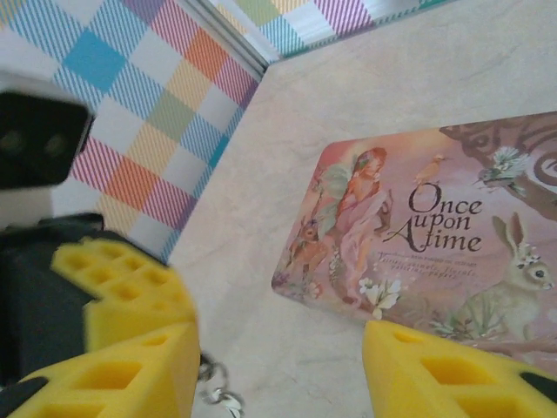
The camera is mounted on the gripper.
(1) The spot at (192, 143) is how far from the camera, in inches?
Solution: 31.7
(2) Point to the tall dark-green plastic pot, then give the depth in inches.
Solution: not in the image
